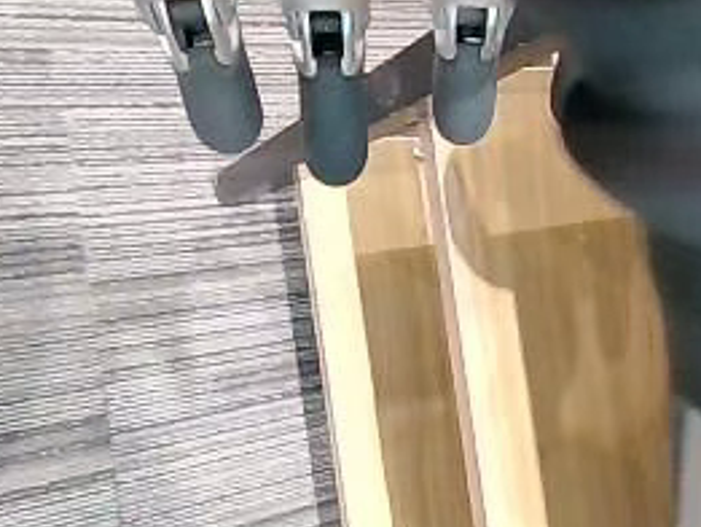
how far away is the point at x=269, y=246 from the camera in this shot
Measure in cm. 60.8 centimetres
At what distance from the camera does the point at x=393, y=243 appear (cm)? 52.2 centimetres
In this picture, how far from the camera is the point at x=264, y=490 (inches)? 23.6 inches
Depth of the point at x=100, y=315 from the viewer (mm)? 556 millimetres
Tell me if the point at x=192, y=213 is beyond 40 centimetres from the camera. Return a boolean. true
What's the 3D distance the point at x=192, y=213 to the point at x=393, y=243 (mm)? 155 millimetres
